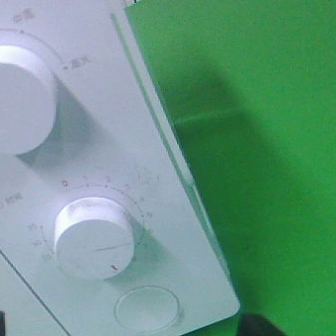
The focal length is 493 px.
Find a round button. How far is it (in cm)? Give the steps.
Pixel: (148, 306)
Opposite edges: (116, 319), (178, 300)
Apparent size = sqrt((178 - 116)^2 + (319 - 300)^2) = 65 px
Actual size: about 3.4 cm
Distance from the camera = focal length * actual size / apparent size = 493 * 3.4 / 65 = 25.8 cm
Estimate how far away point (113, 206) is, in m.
0.221
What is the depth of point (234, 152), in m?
0.431
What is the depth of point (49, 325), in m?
0.266
